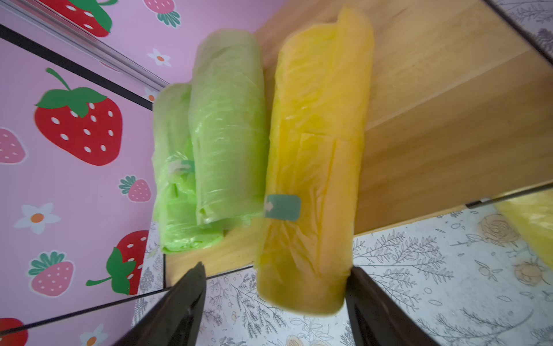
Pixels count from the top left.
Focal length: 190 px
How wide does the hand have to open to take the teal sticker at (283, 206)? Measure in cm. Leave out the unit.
1.2

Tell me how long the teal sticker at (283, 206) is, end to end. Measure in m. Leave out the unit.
0.019

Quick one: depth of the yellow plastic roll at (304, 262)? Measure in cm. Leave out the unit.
8.7

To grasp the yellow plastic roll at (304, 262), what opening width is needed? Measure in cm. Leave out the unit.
4.9

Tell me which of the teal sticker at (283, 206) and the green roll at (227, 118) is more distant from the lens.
green roll

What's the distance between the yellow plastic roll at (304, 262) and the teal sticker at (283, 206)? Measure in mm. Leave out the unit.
25

